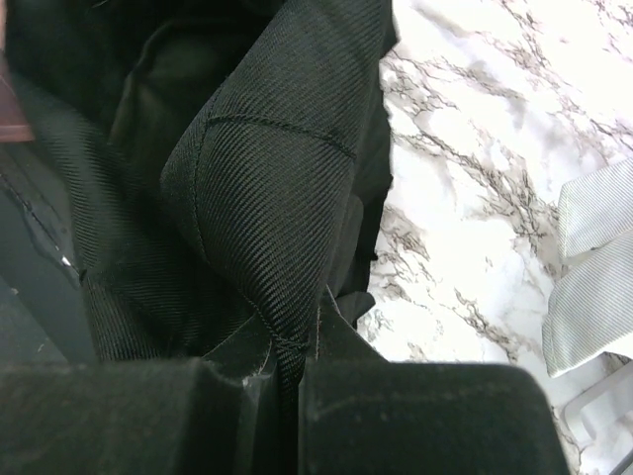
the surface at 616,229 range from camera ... 178 millimetres
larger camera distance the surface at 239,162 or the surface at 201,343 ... The surface at 201,343
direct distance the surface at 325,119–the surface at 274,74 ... 17 millimetres
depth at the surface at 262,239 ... 91 millimetres
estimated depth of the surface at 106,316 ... 145 millimetres
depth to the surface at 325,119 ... 97 millimetres
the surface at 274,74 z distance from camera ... 95 millimetres
